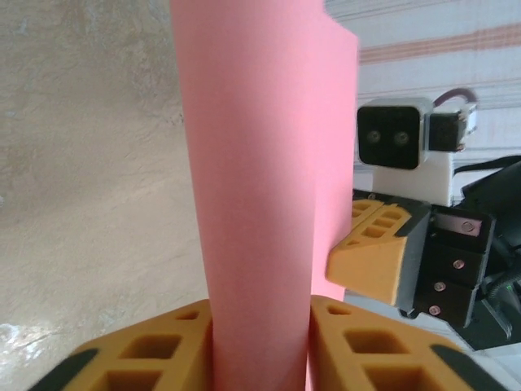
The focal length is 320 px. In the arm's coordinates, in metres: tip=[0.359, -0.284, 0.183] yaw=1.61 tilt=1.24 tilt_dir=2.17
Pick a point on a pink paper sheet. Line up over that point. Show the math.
Pink paper sheet: at (261, 102)
Spot straight below the gripper: left of the picture
Error right in the picture ≈ -0.039 m (measured in the arm's xy plane; from this camera angle, the point appears right of the landing spot)
Error up in the picture ≈ 0.047 m
Picture right, in the arm's axes = (cos(yaw), sin(yaw)) = (cos(1.61), sin(1.61)) = (-0.039, 0.999)
Picture up, in the arm's axes = (-sin(yaw), cos(yaw)) = (-0.999, -0.039)
Move = error right × picture right + error up × picture up = -0.039 × (-0.039, 0.999) + 0.047 × (-0.999, -0.039) = (-0.045, -0.041) m
Target = tip + move = (0.359, -0.284) + (-0.045, -0.041) = (0.314, -0.325) m
Length of the move = √((-0.045)² + (-0.041)²) = 0.061 m
Lined up before moving (within 0.02 m)? 0.061 ≥ 0.02, so no
